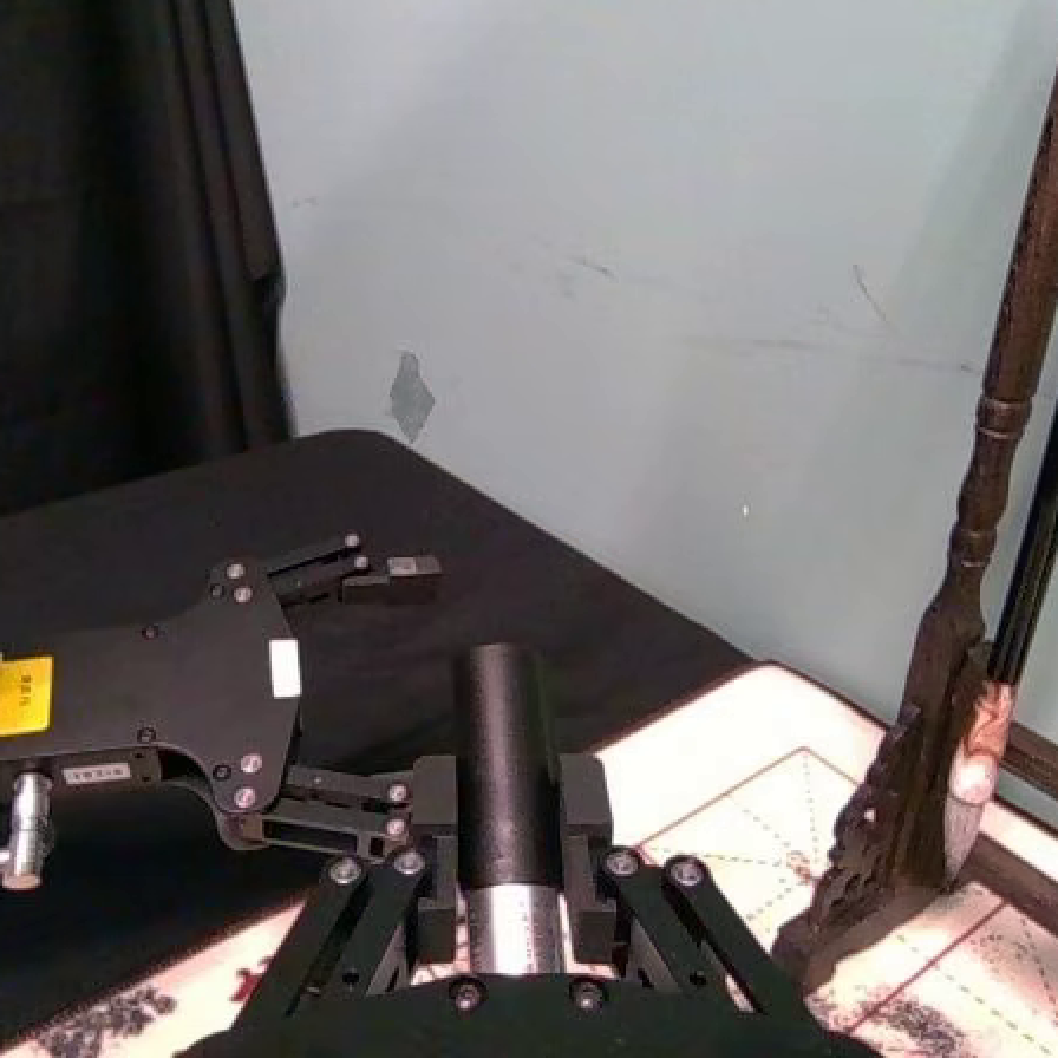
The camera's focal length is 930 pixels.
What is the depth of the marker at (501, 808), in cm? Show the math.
Physical span: about 1.7 cm
Edge pixels: (458, 810), (557, 807)
Apparent span = sqrt((557 - 458)^2 + (810 - 807)^2) = 99 px
Depth = focal length * physical span / apparent span = 930 * 1.7 / 99 = 16.0 cm
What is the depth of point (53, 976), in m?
0.334
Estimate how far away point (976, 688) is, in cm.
27.3
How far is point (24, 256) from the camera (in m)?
0.928
